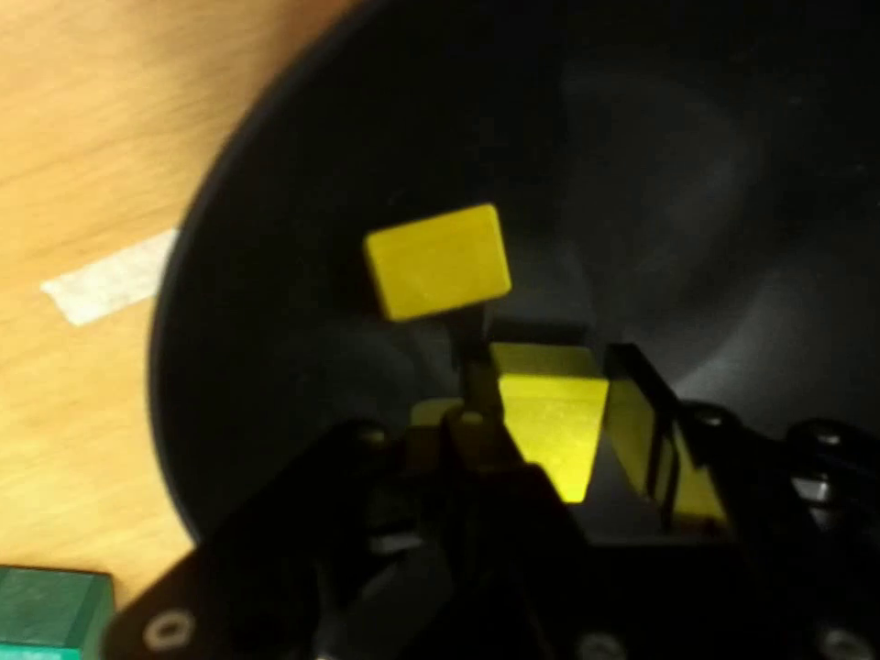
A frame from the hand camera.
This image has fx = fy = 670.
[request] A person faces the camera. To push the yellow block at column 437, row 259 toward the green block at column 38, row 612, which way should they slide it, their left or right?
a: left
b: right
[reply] b
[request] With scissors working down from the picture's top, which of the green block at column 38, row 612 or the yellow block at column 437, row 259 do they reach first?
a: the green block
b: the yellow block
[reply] b
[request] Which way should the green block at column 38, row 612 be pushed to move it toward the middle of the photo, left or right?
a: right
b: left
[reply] a
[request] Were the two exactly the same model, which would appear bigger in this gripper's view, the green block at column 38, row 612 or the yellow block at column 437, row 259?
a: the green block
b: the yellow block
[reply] b
